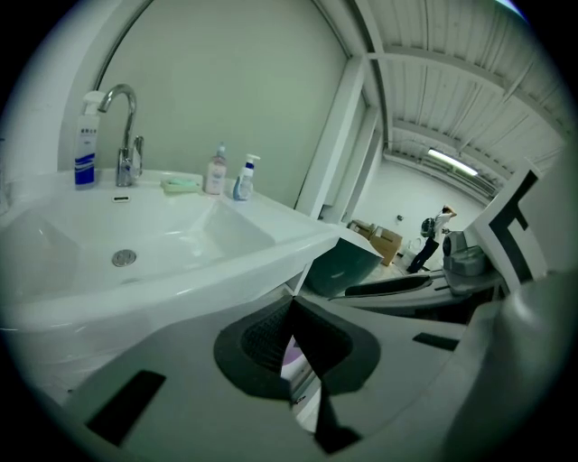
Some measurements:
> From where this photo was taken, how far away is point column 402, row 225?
roughly 10.4 feet
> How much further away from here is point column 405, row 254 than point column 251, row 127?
roughly 7.4 feet
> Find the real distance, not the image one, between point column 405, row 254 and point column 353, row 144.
roughly 10.0 feet
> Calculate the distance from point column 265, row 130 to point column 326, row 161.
roughly 2.2 feet
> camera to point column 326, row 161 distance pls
roughly 3.9 feet
